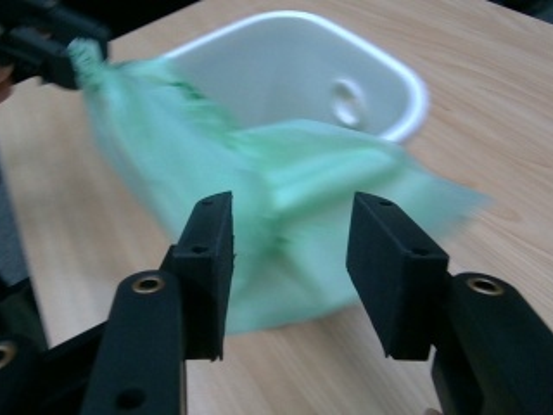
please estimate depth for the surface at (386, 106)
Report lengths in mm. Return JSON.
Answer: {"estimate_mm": 191}
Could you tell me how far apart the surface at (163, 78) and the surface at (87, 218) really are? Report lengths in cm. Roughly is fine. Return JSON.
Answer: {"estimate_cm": 22}
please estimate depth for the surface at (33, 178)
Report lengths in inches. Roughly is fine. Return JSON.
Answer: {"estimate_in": 15}
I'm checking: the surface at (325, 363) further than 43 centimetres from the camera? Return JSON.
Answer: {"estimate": false}
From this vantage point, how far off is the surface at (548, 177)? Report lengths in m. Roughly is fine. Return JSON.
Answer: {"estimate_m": 0.32}
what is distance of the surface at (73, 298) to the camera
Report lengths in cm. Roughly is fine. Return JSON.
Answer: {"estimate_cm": 30}
